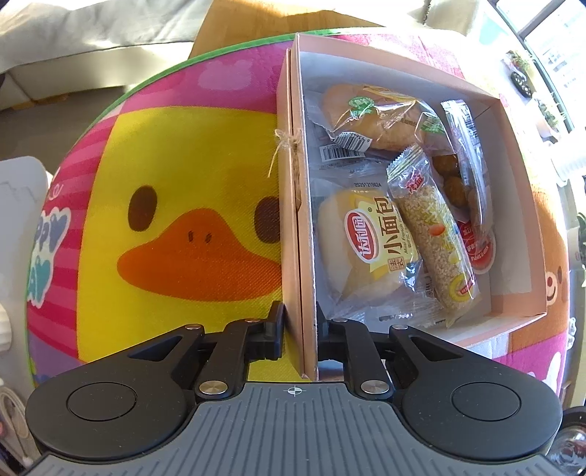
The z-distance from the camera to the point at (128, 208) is 14.7 cm.
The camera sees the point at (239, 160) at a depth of 16.9 cm.
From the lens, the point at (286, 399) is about 4.7 cm away.
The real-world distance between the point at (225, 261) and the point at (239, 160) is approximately 8.0 cm.
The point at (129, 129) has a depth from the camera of 15.4 cm.
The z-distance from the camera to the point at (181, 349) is 6.5 cm.
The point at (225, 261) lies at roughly 15.7 cm from the camera.
